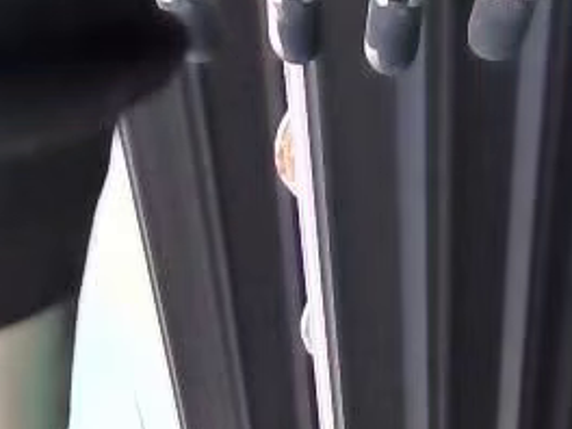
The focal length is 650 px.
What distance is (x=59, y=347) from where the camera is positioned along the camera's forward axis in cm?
7.7

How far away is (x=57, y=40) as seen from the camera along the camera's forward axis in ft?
0.185

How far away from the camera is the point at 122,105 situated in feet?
0.209

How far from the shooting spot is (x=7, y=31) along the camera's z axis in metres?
0.053

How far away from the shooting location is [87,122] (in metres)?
0.061

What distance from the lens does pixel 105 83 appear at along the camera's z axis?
0.060m

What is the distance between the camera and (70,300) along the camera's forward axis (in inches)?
2.97

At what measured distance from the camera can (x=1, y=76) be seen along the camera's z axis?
5.4cm

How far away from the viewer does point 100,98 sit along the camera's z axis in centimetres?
6.1
